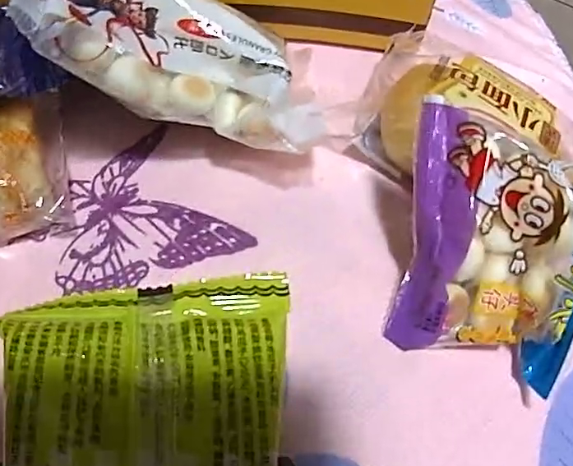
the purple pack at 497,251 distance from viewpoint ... 13.3 centimeters
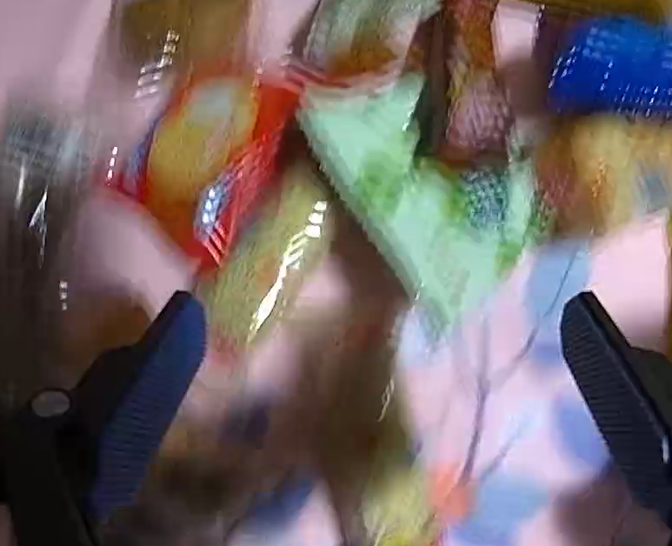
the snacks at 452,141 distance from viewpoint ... 17.1 centimeters
